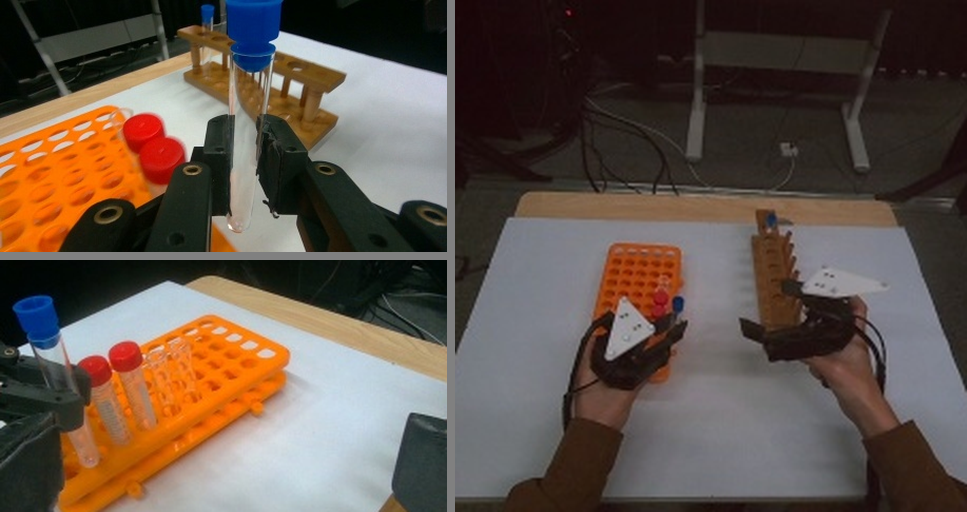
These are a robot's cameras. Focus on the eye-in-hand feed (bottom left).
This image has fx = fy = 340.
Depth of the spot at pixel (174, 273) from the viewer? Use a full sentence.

Seen from the camera, the spot at pixel (174, 273) lies at a depth of 147.8 cm.

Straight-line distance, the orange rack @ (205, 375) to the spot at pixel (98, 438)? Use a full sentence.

The spot at pixel (98, 438) lies at a distance from the orange rack @ (205, 375) of about 10.9 cm.

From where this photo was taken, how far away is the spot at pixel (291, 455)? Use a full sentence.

Seen from the camera, the spot at pixel (291, 455) lies at a depth of 29.6 cm.

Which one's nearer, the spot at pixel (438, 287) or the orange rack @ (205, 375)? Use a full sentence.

Between the spot at pixel (438, 287) and the orange rack @ (205, 375), the one closer to the camera is the orange rack @ (205, 375).

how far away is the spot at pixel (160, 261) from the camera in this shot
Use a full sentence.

The spot at pixel (160, 261) is at a depth of 138.3 cm.

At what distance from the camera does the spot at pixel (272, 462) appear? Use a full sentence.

The depth of the spot at pixel (272, 462) is 29.1 cm.

